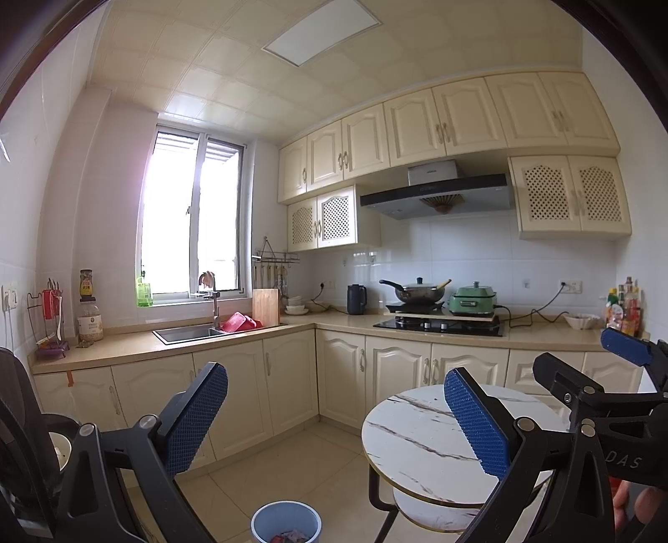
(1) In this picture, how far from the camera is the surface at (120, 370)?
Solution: about 0.790m
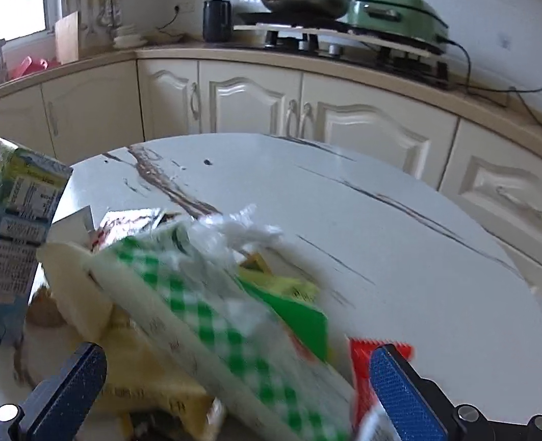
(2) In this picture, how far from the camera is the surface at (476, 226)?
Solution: about 0.299m
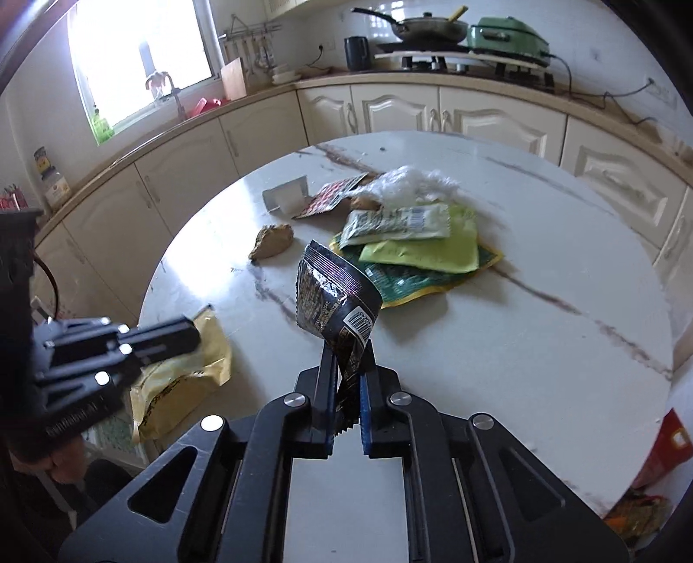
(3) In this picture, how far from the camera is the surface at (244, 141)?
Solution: about 1.083m
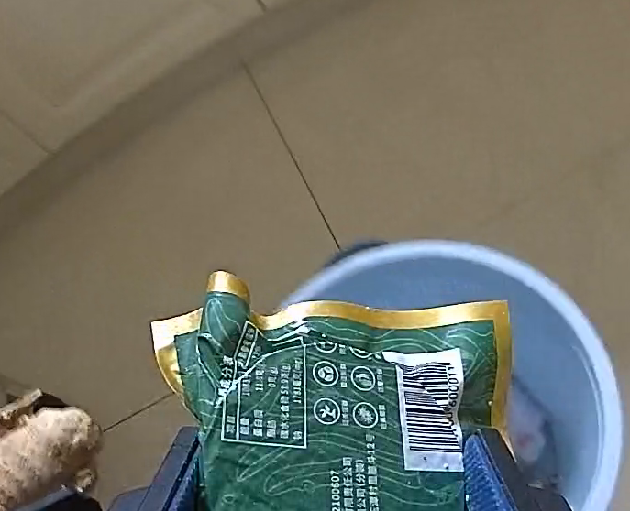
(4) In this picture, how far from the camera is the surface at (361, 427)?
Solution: about 0.109m
